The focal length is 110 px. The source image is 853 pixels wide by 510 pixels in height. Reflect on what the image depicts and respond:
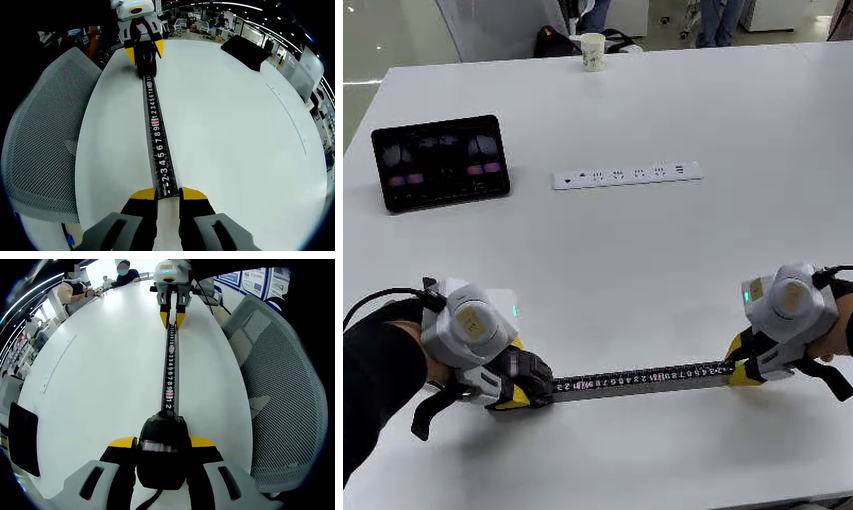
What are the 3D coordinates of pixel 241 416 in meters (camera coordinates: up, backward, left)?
(-0.055, -0.165, -0.140)

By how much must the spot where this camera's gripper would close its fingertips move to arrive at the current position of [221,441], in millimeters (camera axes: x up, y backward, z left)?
(-31, -33, -88)

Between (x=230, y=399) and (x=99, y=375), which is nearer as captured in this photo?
(x=230, y=399)

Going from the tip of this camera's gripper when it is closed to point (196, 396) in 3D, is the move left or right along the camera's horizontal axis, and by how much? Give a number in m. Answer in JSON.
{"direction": "right", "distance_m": 0.050}

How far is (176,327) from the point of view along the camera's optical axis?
0.886ft

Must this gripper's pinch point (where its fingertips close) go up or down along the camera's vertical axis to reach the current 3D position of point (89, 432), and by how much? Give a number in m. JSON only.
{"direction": "down", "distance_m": 0.027}

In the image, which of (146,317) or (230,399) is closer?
(230,399)

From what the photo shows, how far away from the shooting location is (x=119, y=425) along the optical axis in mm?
167

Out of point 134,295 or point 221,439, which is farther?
point 134,295

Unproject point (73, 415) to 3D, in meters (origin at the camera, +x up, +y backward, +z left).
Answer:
(-0.063, -0.174, 0.204)

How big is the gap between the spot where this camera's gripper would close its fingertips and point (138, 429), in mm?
68

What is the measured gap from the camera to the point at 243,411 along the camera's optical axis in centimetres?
16.8

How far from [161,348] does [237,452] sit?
0.264 metres

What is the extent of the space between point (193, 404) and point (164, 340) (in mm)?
172

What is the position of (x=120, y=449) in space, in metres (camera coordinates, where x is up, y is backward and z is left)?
(-0.054, -0.078, 0.039)

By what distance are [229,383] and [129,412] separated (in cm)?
19.6

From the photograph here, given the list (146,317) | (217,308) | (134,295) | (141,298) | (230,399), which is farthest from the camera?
(217,308)

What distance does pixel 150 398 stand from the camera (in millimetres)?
188

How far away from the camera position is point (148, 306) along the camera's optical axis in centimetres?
38.7

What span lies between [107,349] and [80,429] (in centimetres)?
21.1

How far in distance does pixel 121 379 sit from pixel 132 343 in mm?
110

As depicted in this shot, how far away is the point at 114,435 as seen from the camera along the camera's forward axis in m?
0.158

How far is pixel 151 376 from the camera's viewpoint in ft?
0.690

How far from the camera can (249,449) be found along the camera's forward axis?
0.440 ft

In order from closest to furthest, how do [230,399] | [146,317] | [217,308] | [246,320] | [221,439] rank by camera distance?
[221,439]
[230,399]
[246,320]
[146,317]
[217,308]

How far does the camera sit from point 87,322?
1.309 feet
